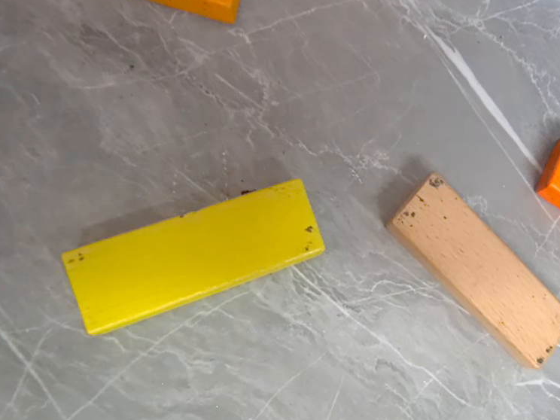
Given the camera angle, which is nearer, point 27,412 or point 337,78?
point 27,412

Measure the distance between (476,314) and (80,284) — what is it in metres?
0.152

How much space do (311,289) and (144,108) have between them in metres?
0.095

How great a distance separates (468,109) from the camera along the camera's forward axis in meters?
0.232

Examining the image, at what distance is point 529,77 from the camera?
235 mm

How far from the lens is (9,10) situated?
0.785ft

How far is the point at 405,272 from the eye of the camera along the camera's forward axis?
216 millimetres

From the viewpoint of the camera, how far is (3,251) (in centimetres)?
22.0

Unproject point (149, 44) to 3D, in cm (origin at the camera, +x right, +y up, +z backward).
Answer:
(-4.8, 6.1, -23.7)

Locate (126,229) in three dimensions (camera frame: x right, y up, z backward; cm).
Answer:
(-5.6, -0.9, -22.1)

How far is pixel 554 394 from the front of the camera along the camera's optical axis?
0.203m

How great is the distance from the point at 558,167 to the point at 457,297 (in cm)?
7.4

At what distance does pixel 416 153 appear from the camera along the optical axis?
227 mm

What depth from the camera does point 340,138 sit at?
0.229 m

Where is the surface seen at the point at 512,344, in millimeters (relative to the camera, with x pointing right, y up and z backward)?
(99, -53, -196)

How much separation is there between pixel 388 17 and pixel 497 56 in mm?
54

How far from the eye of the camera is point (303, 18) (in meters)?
0.240

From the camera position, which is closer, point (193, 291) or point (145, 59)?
point (193, 291)

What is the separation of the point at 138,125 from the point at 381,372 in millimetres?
136

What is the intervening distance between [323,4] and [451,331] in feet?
0.487

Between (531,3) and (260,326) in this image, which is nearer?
(260,326)
